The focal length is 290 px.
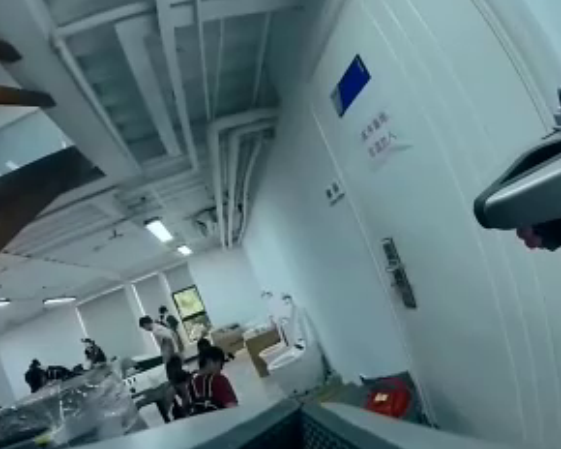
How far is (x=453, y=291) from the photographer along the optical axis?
3.120ft

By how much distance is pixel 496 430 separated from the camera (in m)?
0.836

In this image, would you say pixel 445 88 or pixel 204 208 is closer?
pixel 445 88

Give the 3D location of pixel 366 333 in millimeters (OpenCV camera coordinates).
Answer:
(597, 754, 1873)

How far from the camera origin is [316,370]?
312.6 centimetres

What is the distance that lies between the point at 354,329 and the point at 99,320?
4846 millimetres

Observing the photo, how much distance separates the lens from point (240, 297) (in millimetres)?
4677

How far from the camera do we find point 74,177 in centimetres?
148.6

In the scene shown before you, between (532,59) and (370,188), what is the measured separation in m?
0.840

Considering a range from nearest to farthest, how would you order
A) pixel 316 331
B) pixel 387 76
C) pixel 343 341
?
pixel 387 76 < pixel 343 341 < pixel 316 331

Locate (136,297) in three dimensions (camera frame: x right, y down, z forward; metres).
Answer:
(-2.682, 1.291, 5.015)

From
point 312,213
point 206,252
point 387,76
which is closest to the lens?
point 387,76

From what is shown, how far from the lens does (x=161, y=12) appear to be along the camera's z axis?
102.1 centimetres

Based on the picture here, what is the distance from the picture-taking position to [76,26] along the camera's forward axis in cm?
93.5

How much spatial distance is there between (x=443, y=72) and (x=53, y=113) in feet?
5.672

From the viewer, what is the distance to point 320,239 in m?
2.129

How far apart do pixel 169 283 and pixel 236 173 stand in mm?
2669

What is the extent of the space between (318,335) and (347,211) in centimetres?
213.0

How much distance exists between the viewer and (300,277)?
3.077m

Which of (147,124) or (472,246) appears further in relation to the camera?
(147,124)

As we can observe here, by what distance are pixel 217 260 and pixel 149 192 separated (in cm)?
180.7

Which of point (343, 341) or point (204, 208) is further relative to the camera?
point (204, 208)

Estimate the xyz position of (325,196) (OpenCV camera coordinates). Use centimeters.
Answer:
(27.7, -17.5, 178.2)
